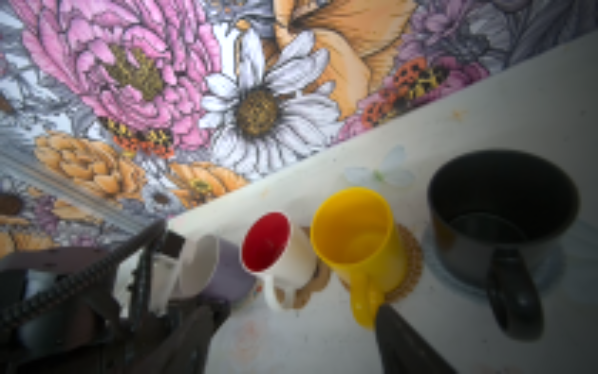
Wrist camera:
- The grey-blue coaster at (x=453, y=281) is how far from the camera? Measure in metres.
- ~0.215 m
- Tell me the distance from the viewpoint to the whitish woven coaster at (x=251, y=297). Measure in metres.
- ~0.346 m
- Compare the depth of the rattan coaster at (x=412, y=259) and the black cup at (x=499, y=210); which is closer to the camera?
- the black cup
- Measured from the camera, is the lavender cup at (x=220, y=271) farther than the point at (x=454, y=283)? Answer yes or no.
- yes
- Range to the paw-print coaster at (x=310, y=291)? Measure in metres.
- ~0.295 m
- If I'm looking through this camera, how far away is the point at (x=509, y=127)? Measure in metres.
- ~0.276 m
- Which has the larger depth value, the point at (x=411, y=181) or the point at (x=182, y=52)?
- the point at (x=182, y=52)
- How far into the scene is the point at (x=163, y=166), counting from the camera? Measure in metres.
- ~0.560 m
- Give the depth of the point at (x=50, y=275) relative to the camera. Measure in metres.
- ~0.148 m
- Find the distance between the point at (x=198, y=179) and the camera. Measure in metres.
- ~0.591 m
